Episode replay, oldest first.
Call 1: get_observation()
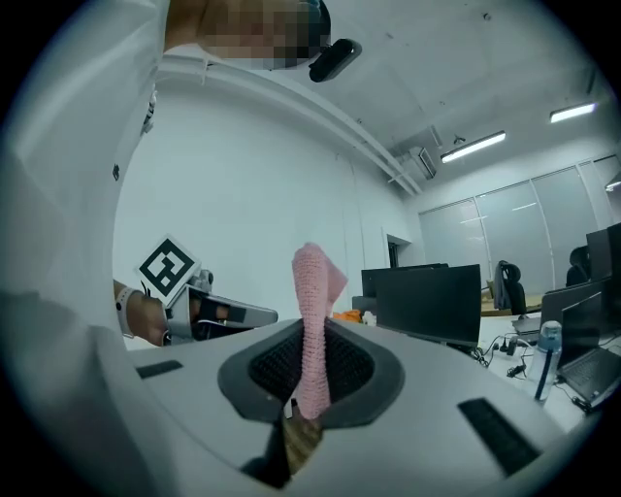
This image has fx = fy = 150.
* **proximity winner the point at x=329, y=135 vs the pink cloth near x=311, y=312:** The pink cloth near x=311, y=312.
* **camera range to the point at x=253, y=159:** 120 centimetres.
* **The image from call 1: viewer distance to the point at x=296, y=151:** 155 centimetres.
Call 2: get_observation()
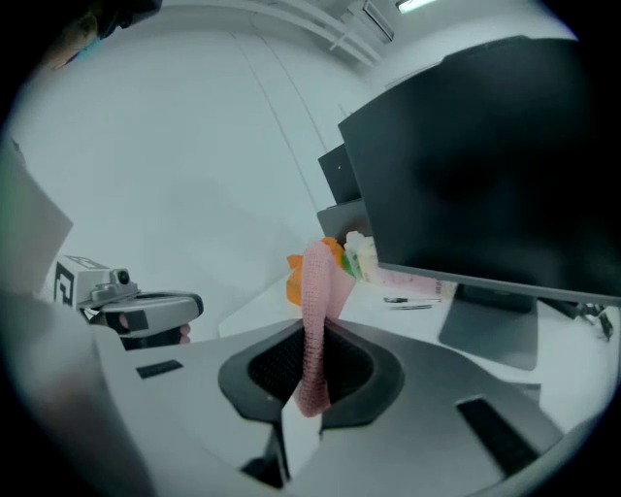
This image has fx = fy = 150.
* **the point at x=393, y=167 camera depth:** 20 centimetres.
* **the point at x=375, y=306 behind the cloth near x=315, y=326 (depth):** 27 centimetres.
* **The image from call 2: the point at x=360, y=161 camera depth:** 24 centimetres.
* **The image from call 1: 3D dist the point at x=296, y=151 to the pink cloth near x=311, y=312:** 188 centimetres.
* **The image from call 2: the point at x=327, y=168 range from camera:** 58 centimetres.
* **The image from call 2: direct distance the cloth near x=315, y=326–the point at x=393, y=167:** 25 centimetres.
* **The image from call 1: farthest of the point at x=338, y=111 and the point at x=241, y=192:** The point at x=338, y=111.
